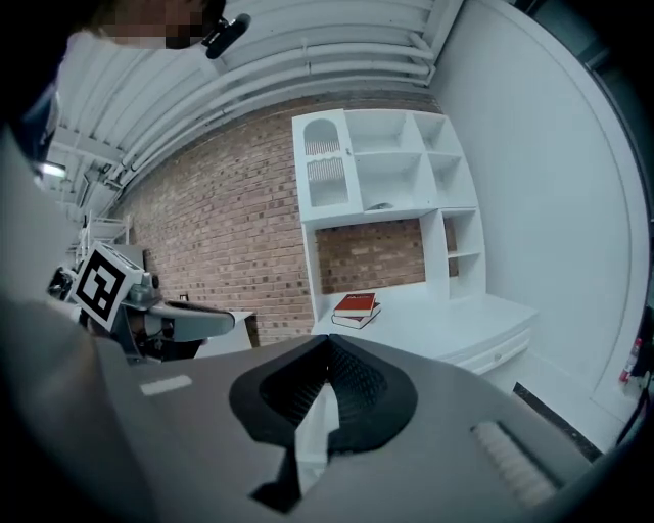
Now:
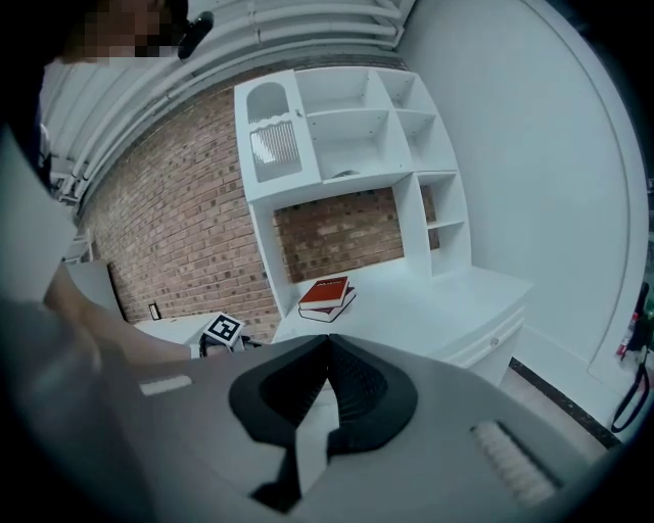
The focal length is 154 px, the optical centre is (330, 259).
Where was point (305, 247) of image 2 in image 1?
[338, 264]
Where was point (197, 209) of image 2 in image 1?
[245, 218]
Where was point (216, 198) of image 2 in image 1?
[264, 211]
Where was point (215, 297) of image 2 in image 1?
[249, 298]
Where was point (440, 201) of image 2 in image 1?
[461, 233]
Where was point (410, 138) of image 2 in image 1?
[438, 176]
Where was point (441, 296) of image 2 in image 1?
[455, 316]
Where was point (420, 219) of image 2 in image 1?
[442, 248]
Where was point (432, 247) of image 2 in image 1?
[451, 274]
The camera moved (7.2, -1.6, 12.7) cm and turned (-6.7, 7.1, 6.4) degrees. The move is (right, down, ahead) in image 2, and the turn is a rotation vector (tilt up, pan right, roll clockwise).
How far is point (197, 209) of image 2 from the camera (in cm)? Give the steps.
In image 1: (245, 218)
Lens distortion: too large to triangulate
Depth ≈ 79.9 cm
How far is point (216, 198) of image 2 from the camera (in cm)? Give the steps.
In image 1: (264, 211)
Lens distortion: too large to triangulate
Depth ≈ 79.9 cm
